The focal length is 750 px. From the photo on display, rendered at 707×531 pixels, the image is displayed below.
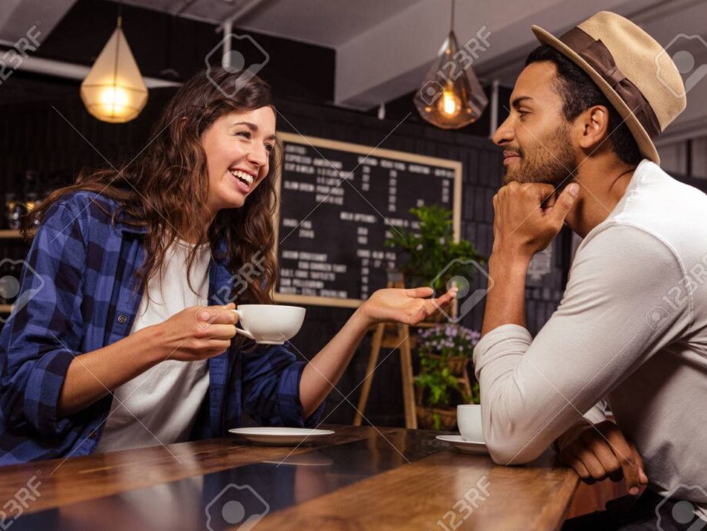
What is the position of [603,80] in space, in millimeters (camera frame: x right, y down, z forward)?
(489, -362, 1483)

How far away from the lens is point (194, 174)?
1.80 meters

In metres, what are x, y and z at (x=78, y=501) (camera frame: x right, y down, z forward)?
(-0.29, 0.25, 0.79)

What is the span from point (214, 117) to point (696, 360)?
3.98 ft

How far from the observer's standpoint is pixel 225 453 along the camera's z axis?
1.25 meters

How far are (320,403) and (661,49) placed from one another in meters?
1.06

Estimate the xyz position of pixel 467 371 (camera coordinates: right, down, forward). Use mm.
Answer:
(779, 724, 5154)

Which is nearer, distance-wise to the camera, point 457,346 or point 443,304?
point 443,304

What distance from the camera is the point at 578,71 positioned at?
1.56 meters

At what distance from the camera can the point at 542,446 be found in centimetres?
125

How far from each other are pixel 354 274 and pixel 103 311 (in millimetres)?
3516

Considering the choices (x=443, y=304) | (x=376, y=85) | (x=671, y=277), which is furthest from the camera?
(x=376, y=85)

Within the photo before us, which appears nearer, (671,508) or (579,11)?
(671,508)

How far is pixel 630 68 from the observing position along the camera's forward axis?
149cm

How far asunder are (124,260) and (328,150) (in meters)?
3.49

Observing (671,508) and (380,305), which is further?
(380,305)

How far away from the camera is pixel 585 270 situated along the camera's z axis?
1213 millimetres

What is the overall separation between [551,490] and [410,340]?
325cm

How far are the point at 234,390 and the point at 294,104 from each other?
3.43m

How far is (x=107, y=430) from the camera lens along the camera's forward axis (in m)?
1.58

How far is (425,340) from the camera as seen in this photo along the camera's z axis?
433 centimetres

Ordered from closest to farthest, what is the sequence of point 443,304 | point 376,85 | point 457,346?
point 443,304 → point 457,346 → point 376,85

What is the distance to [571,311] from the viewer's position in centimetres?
121
